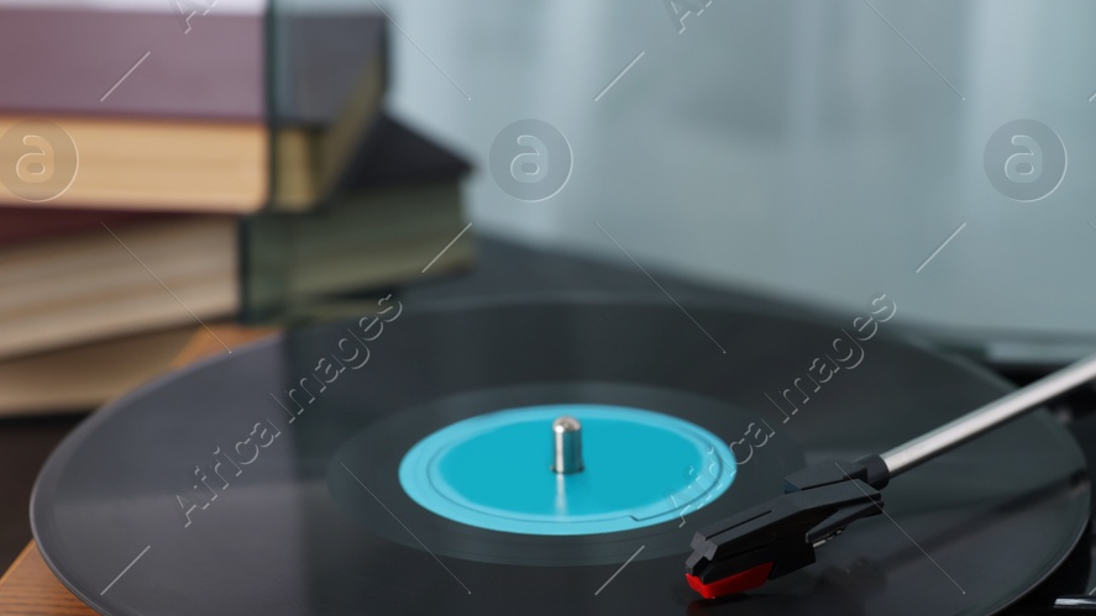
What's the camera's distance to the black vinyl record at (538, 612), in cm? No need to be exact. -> approx. 73 cm
